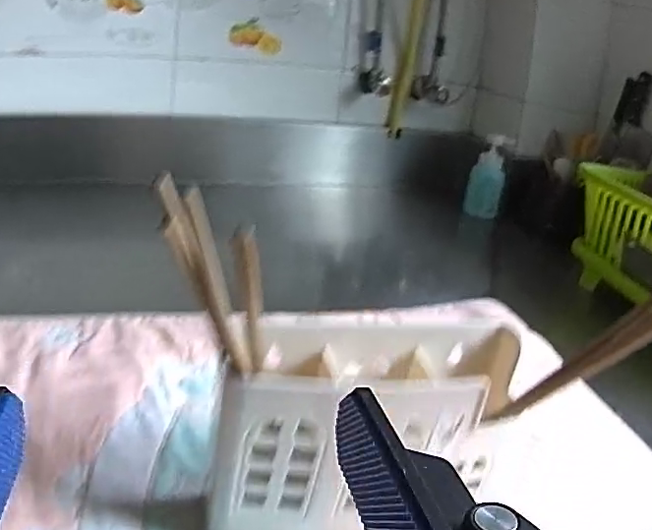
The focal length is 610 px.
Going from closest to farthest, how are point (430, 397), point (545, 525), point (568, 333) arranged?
point (430, 397) < point (545, 525) < point (568, 333)

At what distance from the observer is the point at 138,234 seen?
0.829 meters

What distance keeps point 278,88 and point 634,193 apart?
668 millimetres

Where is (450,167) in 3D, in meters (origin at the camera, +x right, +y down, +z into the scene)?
(0.279, -0.207, 1.303)

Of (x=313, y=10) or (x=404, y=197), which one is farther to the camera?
(x=404, y=197)

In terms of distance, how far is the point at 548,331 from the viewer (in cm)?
75.7

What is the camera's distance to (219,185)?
1.104 m

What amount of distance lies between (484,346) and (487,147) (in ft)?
2.803

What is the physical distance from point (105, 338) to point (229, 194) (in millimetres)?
554

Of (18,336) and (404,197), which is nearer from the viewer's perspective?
(18,336)

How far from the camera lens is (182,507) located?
383mm

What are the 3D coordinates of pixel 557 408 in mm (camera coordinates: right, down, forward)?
(237, 141, 567)

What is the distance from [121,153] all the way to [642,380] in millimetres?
910

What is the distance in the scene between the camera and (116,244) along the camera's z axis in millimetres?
784

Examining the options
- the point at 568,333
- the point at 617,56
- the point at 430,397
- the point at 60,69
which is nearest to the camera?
the point at 430,397

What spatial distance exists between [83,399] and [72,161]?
26.06 inches

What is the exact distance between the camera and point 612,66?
45.71 inches

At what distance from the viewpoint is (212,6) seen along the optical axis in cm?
100.5

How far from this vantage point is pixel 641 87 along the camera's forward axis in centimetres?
109.0

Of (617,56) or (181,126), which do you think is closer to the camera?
(181,126)

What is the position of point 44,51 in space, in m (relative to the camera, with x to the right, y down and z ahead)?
(-0.473, -0.374, 0.921)

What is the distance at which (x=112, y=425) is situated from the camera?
0.444 meters

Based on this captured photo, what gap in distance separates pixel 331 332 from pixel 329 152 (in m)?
0.864
